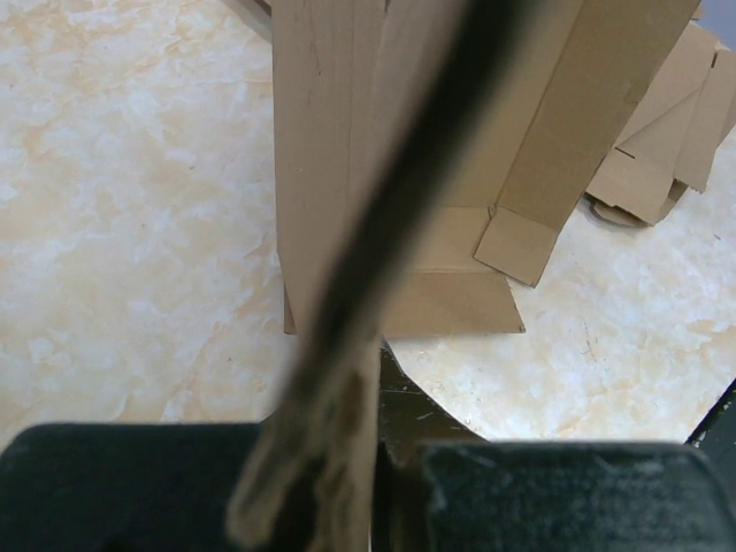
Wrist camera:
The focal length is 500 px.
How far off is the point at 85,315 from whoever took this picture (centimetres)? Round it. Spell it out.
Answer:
Thirty-three centimetres.
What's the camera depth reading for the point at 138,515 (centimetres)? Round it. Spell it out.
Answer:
Three centimetres.
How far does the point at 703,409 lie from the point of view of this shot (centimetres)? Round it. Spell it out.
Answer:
Thirty-eight centimetres.
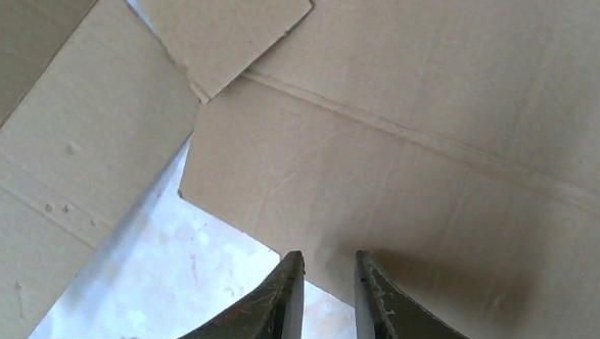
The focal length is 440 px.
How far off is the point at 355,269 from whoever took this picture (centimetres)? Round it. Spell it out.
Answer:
Fifteen centimetres.
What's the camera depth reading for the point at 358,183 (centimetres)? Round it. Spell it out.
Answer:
Fifteen centimetres.
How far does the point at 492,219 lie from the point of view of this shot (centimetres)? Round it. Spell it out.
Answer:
Thirteen centimetres.
